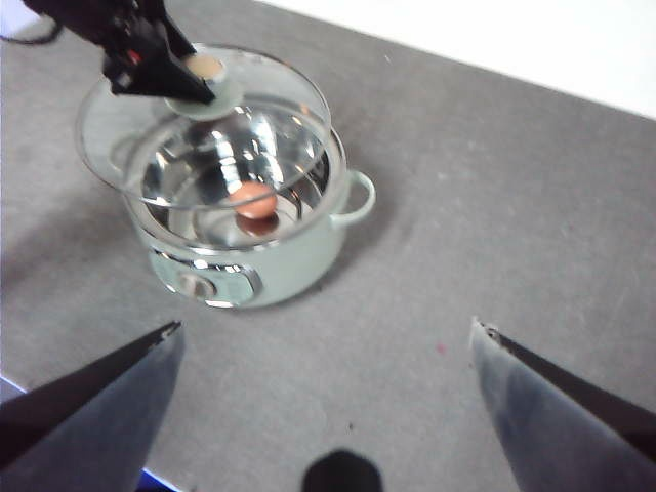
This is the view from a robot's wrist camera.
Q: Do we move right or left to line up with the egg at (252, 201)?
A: Left.
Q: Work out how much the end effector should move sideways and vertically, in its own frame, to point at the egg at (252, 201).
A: 8.8 cm to the left and 6.3 cm down.
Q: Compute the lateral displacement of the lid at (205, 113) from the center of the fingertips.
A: 14.2 cm to the left.
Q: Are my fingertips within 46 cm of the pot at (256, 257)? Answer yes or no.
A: Yes.
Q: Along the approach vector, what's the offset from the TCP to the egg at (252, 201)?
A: 36.1 cm.
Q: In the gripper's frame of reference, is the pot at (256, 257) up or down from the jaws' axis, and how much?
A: 10.0 cm down.
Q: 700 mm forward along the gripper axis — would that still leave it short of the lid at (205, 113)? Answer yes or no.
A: No.
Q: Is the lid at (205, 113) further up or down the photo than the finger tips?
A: Up.
